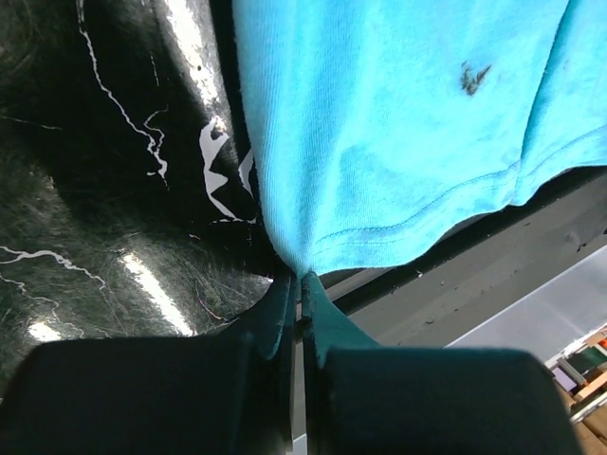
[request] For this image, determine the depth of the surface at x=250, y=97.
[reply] 9.4 cm
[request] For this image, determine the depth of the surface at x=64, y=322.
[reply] 11.4 cm
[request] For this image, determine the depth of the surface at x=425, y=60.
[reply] 11.5 cm
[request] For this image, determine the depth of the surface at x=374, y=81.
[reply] 11.1 cm
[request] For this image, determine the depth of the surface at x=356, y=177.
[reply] 13.1 cm
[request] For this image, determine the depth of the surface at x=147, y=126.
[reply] 9.0 cm
